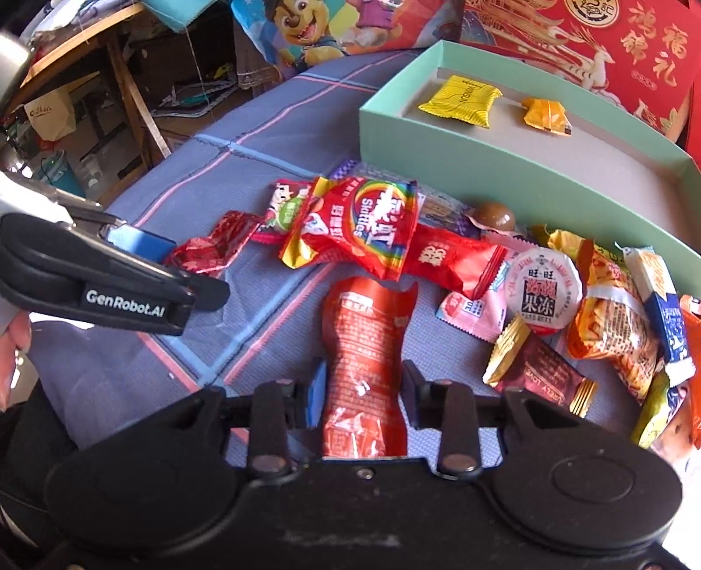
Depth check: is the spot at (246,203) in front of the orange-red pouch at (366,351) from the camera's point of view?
No.

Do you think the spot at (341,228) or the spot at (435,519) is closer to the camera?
Of the spot at (341,228) and the spot at (435,519), nearest the camera position is the spot at (435,519).

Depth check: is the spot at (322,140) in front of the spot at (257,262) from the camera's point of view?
No.

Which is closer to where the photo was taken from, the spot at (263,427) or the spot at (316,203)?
In the comparison between the spot at (263,427) and the spot at (316,203), the closer to the camera is the spot at (263,427).

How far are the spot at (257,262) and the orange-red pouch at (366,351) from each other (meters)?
The direct distance between the spot at (257,262) and the orange-red pouch at (366,351) works out to 0.105m.

